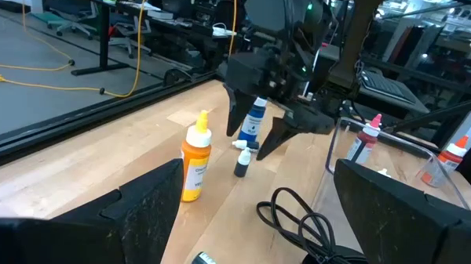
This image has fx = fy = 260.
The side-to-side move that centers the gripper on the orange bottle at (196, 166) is 5.0 centimetres left.
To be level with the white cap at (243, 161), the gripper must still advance 25.8 centimetres.
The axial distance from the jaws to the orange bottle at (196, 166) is 16.9 centimetres.
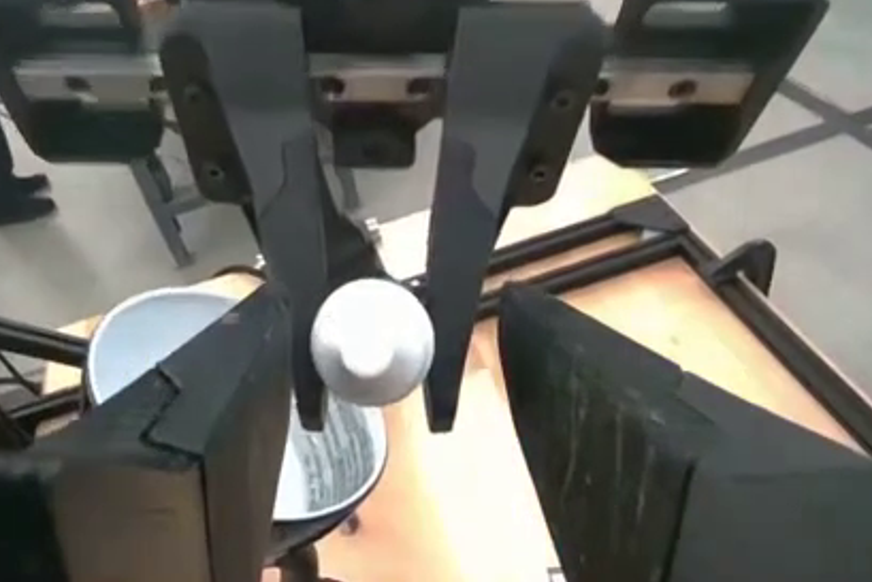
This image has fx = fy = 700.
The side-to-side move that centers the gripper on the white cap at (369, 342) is 0.5 centimetres left.
